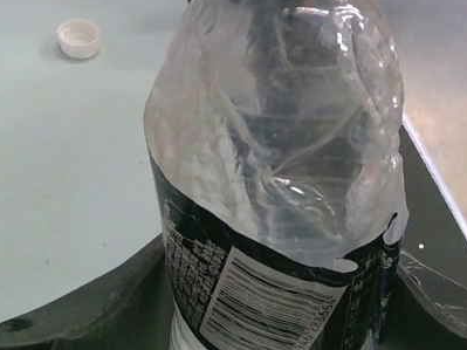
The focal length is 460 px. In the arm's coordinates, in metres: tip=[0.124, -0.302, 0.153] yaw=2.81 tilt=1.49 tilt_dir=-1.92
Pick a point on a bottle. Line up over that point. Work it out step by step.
Bottle: pixel (272, 117)
Where the gripper would land: (274, 240)
Offset right in the image ≈ -0.013 m
Offset up in the image ≈ -0.014 m (as if seen from straight overhead; perspective puts the point's pixel above the landing spot)
Image right, in the arm's axes = (cos(yaw), sin(yaw)) = (cos(2.81), sin(2.81)) = (-0.946, 0.326)
Image up, in the arm's axes = (-sin(yaw), cos(yaw)) = (-0.326, -0.946)
Move = offset right × image right + offset up × image up = -0.013 × (-0.946, 0.326) + (-0.014) × (-0.326, -0.946) = (0.017, 0.009) m
Goal = tip + move = (0.124, -0.302) + (0.017, 0.009) = (0.141, -0.293) m
Length of the move = √(0.017² + 0.009²) = 0.019 m
Lined up to begin with (within 0.02 m)? 0.019 < 0.02, so yes
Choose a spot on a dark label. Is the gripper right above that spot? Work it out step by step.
Dark label: pixel (274, 316)
Where the gripper would land: (274, 240)
Offset right in the image ≈ -0.007 m
Offset up in the image ≈ -0.038 m
Image right, in the arm's axes = (cos(yaw), sin(yaw)) = (cos(2.81), sin(2.81)) = (-0.946, 0.326)
Image up, in the arm's axes = (-sin(yaw), cos(yaw)) = (-0.326, -0.946)
Move = offset right × image right + offset up × image up = -0.007 × (-0.946, 0.326) + (-0.038) × (-0.326, -0.946) = (0.019, 0.034) m
Goal = tip + move = (0.124, -0.302) + (0.019, 0.034) = (0.143, -0.268) m
Length of the move = √(0.019² + 0.034²) = 0.039 m
Lined up (within 0.02 m)? 0.039 ≥ 0.02, so no
